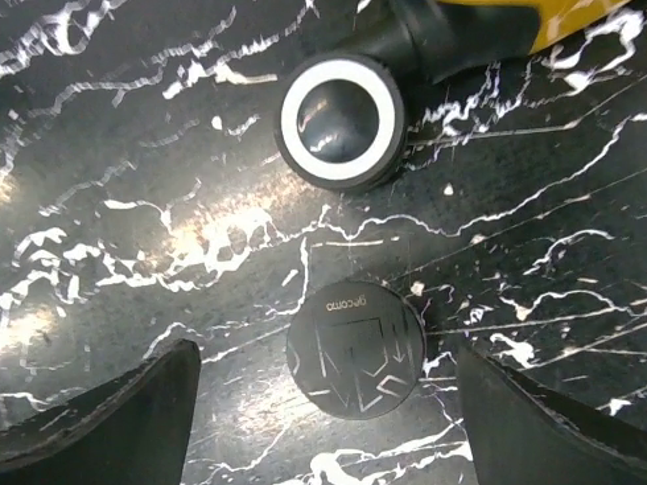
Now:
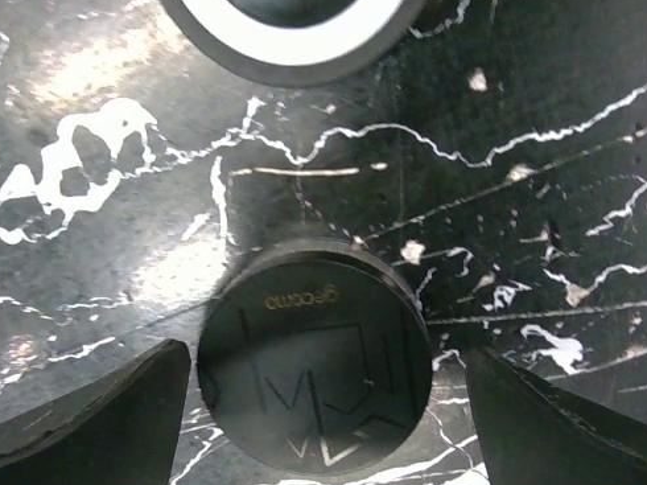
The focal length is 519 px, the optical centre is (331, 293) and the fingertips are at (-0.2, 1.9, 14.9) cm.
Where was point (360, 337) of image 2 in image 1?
[380, 326]
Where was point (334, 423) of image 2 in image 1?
[365, 381]
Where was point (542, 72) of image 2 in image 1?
[483, 183]
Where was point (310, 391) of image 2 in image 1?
[352, 361]
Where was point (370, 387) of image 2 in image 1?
[386, 358]
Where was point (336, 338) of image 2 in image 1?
[366, 327]
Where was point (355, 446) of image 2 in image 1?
[379, 397]
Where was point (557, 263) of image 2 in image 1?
[507, 292]
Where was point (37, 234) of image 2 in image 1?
[201, 284]
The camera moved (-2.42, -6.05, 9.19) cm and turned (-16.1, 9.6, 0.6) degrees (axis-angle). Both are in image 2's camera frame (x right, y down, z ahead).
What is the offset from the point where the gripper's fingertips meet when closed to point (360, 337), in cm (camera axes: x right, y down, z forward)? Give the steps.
In image 1: (380, 326)
Lens distortion: small
Corrected for the turn = (380, 326) rotated by (16.1, -9.6, -0.6) degrees = (292, 178)
Shift in y = 178 − 337 = -159 px
Pixels from centre = 178 − 293 = -115 px
Depth = (focal length × move down − pixels from centre × move ahead) / shift = (519 × (-6.05) − (-115) × 9.19) / (-159) = (-3139.95 − (-1056.85)) / (-159) = -2083.1 / (-159) = 13.1 cm
Right of the camera = (x − centre x) × depth / focal length = (360 − 331) × 13.1 / 519 = 0.7 cm
Down from the camera = (y − centre y) × depth / focal length = (337 − 293) × 13.1 / 519 = 1.1 cm
Offset = (right, down, depth) − fingertips = (0.7, 1.1, 13.1) − (-0.2, 1.9, 14.9) = (0.9, -0.8, -1.8) cm
Between the fingers? no
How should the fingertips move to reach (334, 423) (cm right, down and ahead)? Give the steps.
In image 1: (365, 381)
Lens distortion: small
Corrected for the turn = (365, 381) rotated by (16.1, -9.6, -0.6) degrees = (277, 234)
Shift in y = 234 − 423 = -189 px
Pixels from centre = 234 − 293 = -59 px
Depth = (focal length × move down − pixels from centre × move ahead) / shift = (519 × (-6.05) − (-59) × 9.19) / (-189) = (-3139.95 − (-542.21)) / (-189) = -2597.74 / (-189) = 13.7 cm
Right of the camera = (x − centre x) × depth / focal length = (334 − 331) × 13.7 / 519 = 0.1 cm
Down from the camera = (y − centre y) × depth / focal length = (423 − 293) × 13.7 / 519 = 3.4 cm
Offset = (right, down, depth) − fingertips = (0.1, 3.4, 13.7) − (-0.2, 1.9, 14.9) = (0.3, 1.5, -1.2) cm
Between the fingers? yes
